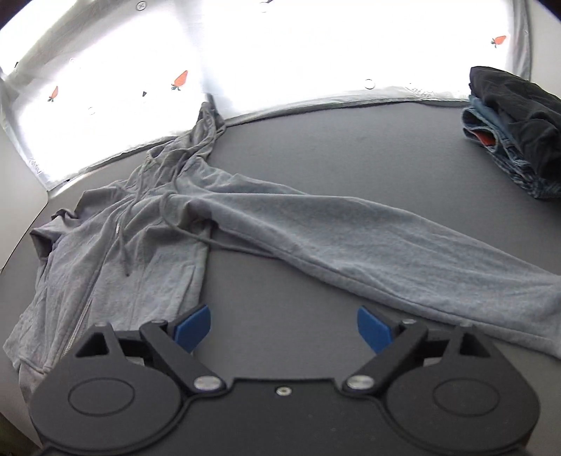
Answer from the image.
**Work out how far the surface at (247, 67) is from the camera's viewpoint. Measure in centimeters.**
about 50.3 cm

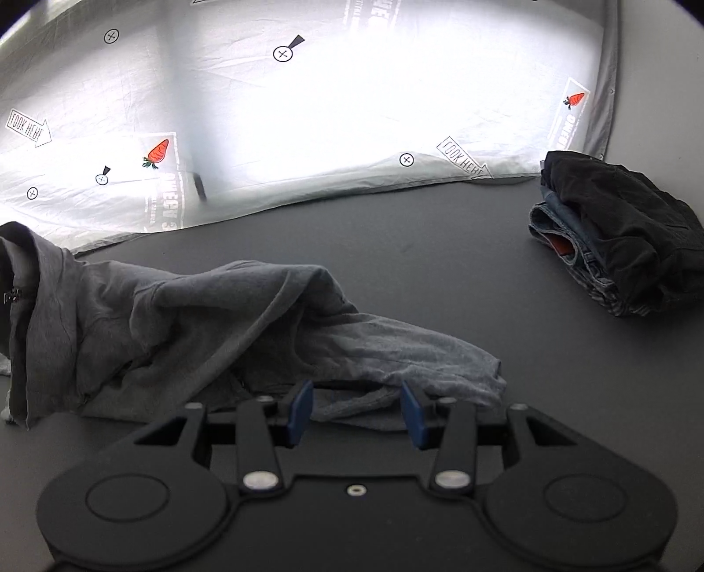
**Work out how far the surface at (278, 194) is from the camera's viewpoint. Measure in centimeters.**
about 57.6 cm

